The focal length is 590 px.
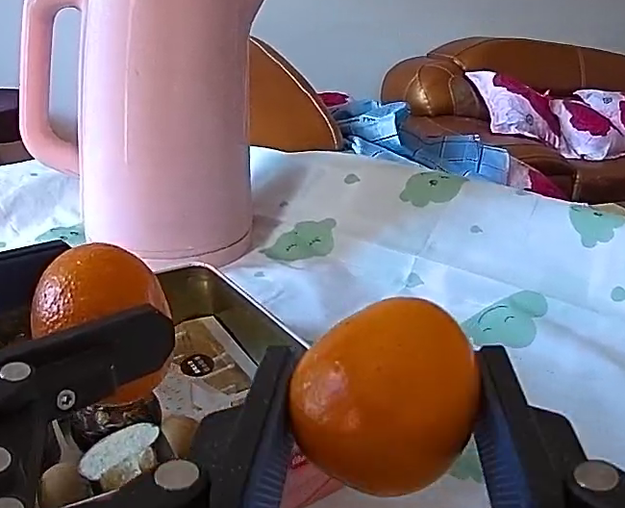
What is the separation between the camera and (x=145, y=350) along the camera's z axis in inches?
5.66

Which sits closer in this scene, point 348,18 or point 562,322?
point 562,322

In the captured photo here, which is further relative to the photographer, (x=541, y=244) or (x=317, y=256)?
(x=317, y=256)

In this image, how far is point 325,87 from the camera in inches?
105.27

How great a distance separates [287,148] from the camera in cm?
129.7

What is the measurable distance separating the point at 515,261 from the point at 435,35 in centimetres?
265.3

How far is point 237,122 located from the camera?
0.422 meters

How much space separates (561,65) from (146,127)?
9.581 feet

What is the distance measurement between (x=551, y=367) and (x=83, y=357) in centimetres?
28.2

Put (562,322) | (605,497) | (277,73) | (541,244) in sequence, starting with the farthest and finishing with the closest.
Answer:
(277,73), (541,244), (562,322), (605,497)

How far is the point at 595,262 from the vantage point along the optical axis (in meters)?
0.380

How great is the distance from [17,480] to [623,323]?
0.368 metres

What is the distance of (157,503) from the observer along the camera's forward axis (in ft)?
0.247

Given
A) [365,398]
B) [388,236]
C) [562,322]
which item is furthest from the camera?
[388,236]

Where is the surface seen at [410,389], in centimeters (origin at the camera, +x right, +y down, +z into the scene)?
(1.6, 2.3, 9.6)

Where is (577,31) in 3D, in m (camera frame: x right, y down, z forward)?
(1.555, -1.314, 3.067)

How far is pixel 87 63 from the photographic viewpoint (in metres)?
0.394

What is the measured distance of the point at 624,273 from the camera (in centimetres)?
36.7

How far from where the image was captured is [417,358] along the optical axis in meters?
0.099

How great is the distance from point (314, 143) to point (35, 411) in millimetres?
1243

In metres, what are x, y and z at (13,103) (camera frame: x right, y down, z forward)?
(-1.062, -0.501, 1.839)

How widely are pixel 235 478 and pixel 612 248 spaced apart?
1.221ft

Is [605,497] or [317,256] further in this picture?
[317,256]
